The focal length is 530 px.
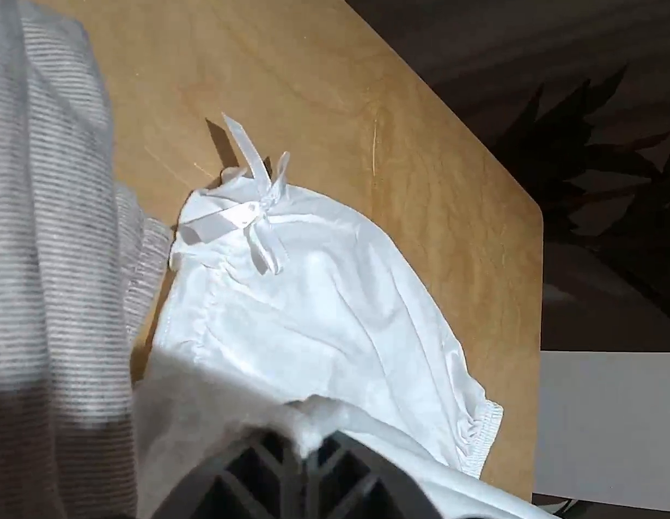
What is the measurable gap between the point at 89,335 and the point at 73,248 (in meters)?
0.019

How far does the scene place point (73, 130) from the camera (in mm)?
114

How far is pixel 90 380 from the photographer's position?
10.7cm

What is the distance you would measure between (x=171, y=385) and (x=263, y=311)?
0.185ft

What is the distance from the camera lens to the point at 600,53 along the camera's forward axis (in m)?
1.056

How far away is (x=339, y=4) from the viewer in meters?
0.316

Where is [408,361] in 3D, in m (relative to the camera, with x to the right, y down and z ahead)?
(0.047, 0.064, 0.331)

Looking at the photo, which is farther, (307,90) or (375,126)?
(375,126)

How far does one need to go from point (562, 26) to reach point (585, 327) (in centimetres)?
61.4

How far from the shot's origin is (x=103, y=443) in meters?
0.107

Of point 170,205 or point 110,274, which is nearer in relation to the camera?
point 110,274

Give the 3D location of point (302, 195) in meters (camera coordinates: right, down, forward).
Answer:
(-0.016, -0.032, 0.259)

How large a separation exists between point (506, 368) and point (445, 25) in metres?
0.788

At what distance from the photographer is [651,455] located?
2.154 ft

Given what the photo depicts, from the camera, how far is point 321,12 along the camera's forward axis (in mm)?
302

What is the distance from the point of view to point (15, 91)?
0.322ft

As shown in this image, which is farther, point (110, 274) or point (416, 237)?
point (416, 237)

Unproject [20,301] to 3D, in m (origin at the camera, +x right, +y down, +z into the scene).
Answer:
(-0.055, 0.007, 0.087)

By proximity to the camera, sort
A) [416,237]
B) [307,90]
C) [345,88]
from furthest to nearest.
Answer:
[416,237] → [345,88] → [307,90]

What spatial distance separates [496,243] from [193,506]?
1.458 feet

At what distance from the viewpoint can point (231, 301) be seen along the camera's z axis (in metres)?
0.222

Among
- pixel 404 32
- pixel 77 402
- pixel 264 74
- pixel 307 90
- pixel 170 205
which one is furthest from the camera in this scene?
pixel 404 32

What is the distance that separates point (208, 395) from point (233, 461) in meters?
0.106
